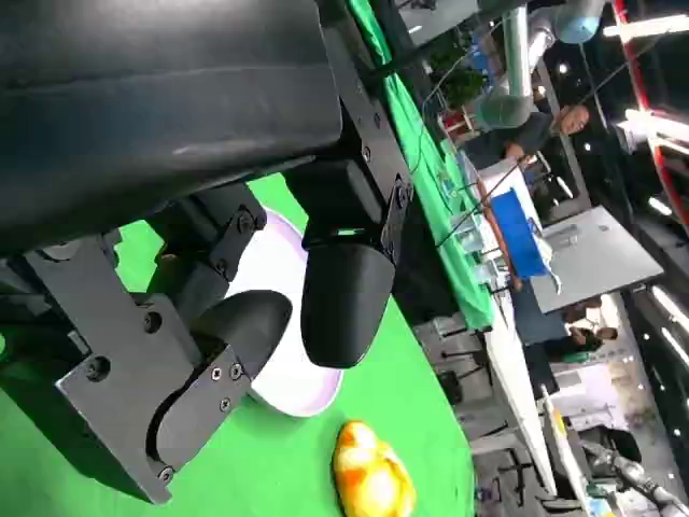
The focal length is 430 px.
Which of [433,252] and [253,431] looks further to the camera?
[433,252]

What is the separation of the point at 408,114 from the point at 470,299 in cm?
50.1

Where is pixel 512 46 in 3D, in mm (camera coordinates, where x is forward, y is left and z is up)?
(1453, -562, 741)

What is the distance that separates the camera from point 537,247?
1.110 metres

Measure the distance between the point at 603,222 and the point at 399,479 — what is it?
153.6cm

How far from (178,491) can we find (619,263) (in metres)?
1.499

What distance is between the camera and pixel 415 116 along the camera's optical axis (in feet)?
3.667

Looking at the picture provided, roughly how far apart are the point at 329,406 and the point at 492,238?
33.27 inches

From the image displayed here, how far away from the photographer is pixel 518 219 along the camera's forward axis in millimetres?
1104

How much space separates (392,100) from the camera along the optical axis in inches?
38.27

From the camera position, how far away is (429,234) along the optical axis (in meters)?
1.064

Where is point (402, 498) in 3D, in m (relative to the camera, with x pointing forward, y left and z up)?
(0.388, -0.048, -0.220)

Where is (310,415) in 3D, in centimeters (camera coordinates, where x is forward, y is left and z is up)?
(35.8, 3.4, -13.2)

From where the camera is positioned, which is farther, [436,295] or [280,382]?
[436,295]

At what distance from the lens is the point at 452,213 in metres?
1.145

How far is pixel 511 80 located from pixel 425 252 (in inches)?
34.60

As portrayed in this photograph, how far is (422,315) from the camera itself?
44.19 inches

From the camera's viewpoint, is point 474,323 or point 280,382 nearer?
point 280,382

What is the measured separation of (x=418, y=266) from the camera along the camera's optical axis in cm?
108.4

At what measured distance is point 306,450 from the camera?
1.188ft

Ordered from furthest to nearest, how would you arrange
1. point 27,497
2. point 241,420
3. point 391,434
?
point 391,434, point 241,420, point 27,497

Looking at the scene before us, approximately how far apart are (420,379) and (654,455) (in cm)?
468.1

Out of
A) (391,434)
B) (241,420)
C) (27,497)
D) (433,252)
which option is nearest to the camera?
(27,497)
